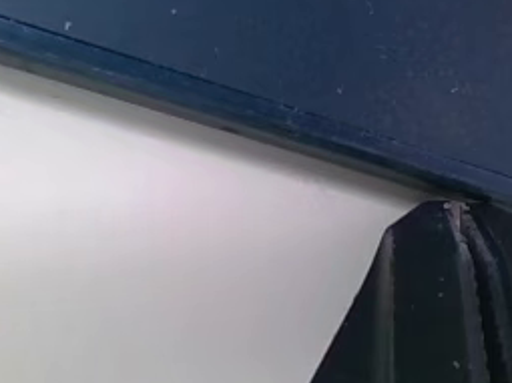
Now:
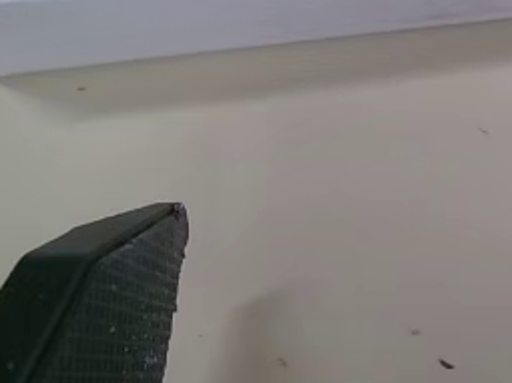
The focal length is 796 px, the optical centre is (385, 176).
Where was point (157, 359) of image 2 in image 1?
on the gripper
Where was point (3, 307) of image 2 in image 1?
on the gripper
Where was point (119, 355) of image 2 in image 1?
on the gripper
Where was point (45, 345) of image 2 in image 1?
on the gripper
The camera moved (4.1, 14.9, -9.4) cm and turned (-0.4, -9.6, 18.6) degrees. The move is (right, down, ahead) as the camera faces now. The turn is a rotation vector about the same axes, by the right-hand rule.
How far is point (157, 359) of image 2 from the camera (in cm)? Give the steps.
In image 1: it moves with the camera, so can't triangulate
Depth ~ 9.1 cm
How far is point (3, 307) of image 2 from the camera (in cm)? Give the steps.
In image 1: it moves with the camera, so can't triangulate
Depth ~ 6.7 cm
